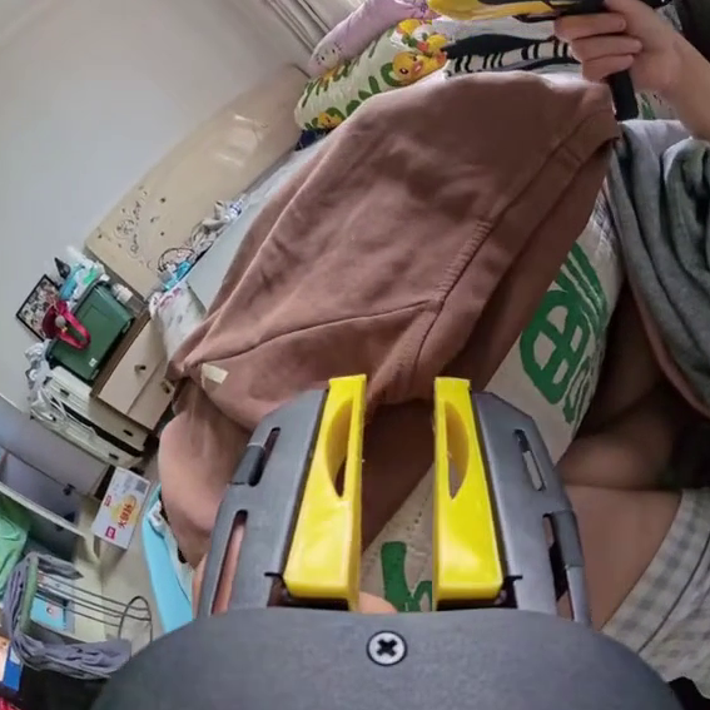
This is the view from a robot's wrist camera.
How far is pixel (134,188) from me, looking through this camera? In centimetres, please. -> 211.2 cm.
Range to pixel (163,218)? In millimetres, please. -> 2255 mm.
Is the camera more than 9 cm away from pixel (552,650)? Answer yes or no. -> No.
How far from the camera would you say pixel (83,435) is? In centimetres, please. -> 183.9 cm.
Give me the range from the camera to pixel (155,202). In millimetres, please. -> 2209 mm.
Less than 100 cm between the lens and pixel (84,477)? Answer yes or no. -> No.
